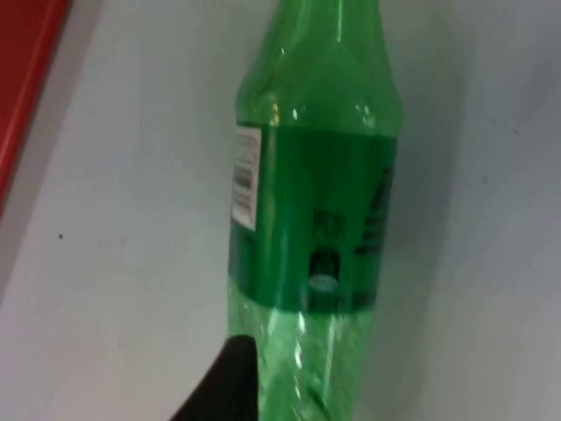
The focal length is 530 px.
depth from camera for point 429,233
9.1 inches.
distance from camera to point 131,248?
9.2 inches.
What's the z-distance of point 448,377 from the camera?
9.5 inches.
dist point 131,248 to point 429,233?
5.1 inches.
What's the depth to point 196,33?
8.6 inches.
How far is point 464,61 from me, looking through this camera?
8.6 inches.
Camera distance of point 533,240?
9.1 inches.
